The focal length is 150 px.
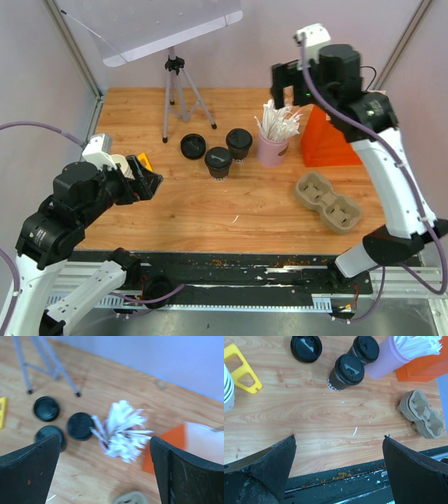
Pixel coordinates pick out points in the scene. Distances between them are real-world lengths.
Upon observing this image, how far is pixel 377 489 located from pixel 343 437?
22.2cm

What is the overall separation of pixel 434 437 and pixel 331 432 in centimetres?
41.2

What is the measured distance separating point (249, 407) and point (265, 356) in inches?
6.16

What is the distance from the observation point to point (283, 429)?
42.3cm

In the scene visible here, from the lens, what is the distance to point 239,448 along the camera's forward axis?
14.68 inches

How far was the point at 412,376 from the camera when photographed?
24.42 inches

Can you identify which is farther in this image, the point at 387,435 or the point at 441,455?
the point at 441,455

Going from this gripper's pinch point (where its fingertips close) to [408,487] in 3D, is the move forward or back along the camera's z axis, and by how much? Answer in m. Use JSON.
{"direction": "back", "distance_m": 0.057}

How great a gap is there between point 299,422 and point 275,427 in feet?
0.22

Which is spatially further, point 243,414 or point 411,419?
point 411,419

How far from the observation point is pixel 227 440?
365mm

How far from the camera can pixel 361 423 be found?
53.5 centimetres

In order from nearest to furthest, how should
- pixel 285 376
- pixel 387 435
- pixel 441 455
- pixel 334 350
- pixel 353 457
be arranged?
1. pixel 285 376
2. pixel 353 457
3. pixel 334 350
4. pixel 387 435
5. pixel 441 455

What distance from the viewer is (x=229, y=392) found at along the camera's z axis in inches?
10.90

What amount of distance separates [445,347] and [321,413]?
0.45 m

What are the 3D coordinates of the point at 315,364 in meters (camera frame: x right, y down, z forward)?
(-0.065, -0.181, 0.497)

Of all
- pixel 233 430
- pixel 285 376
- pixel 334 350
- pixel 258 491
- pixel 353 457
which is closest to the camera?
pixel 258 491

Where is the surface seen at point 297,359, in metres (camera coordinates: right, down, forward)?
(-0.118, -0.185, 0.465)

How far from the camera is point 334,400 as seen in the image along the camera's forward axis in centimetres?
50.4

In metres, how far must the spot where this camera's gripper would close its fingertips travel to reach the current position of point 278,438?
0.31

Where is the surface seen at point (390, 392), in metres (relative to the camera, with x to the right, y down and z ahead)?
(0.226, -0.114, 0.620)

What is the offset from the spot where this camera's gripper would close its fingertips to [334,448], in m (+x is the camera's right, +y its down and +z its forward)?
(-0.007, 0.071, 0.328)

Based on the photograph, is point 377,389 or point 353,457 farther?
point 377,389

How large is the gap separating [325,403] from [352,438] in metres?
0.15

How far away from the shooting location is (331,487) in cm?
45.2

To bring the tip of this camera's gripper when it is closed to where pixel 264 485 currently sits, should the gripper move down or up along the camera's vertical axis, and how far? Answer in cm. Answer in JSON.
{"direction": "down", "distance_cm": 1.8}

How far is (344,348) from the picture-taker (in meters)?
0.56
